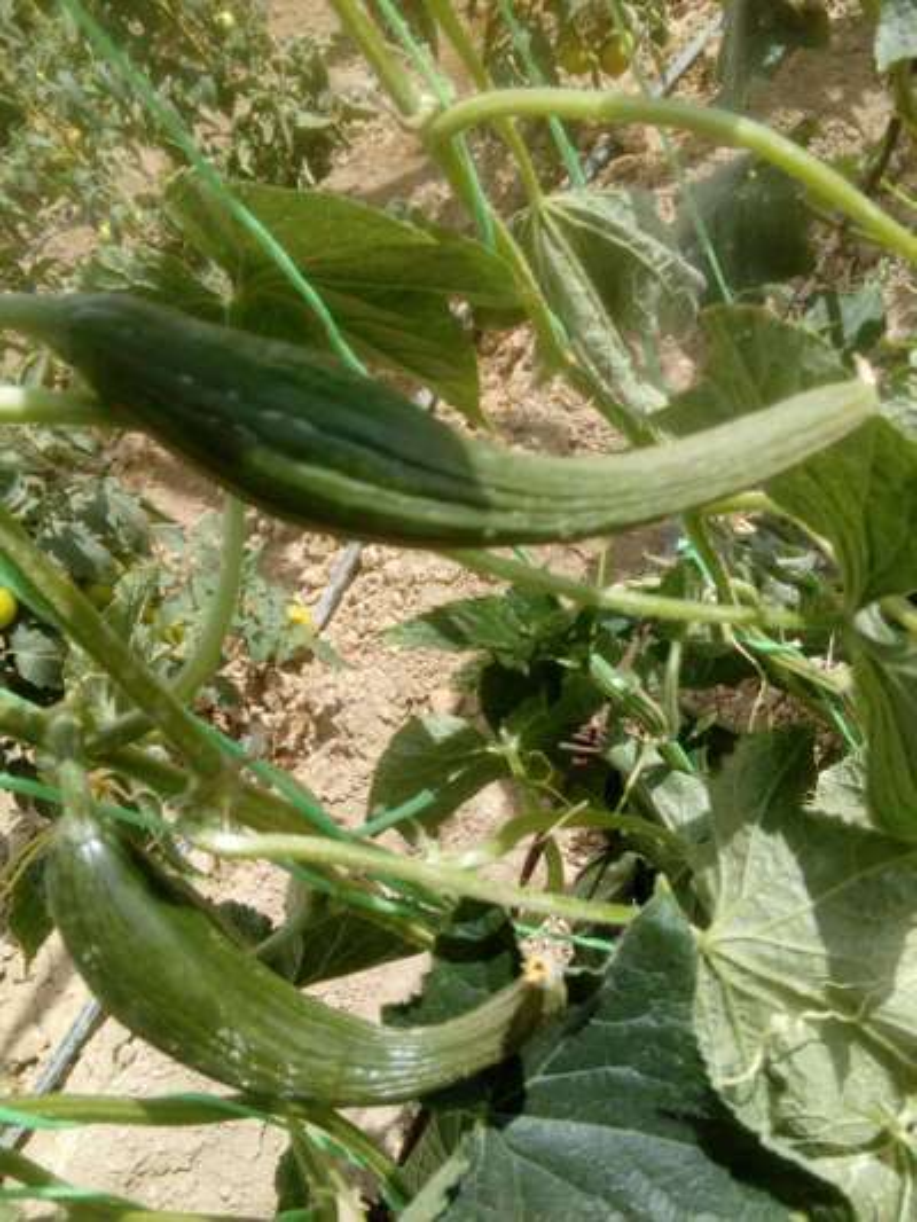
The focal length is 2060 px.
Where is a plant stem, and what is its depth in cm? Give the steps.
Pixel: (409, 872)
Edges: (193, 835), (633, 913)
Apparent size = √((633 - 193)² + (913 - 835)²) = 447 px
Actual size ≈ 13.0 cm
Depth = focal length × actual size / apparent size = 2060 × 13.0 / 447 = 59.9 cm
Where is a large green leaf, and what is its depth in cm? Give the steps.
Pixel: (620, 1113)
Edges: (450, 1218), (698, 1053)
Apparent size = √((698 - 450)² + (1218 - 1053)²) = 298 px
Actual size ≈ 8.7 cm
Depth = focal length × actual size / apparent size = 2060 × 8.7 / 298 = 60.1 cm
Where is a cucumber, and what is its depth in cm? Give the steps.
Pixel: (244, 996)
Edges: (51, 909), (468, 1074)
Apparent size = √((468 - 51)² + (1074 - 909)²) = 448 px
Actual size ≈ 12.1 cm
Depth = focal length × actual size / apparent size = 2060 × 12.1 / 448 = 55.6 cm
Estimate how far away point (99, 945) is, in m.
0.544
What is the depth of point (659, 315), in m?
0.742
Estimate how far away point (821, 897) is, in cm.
66.1
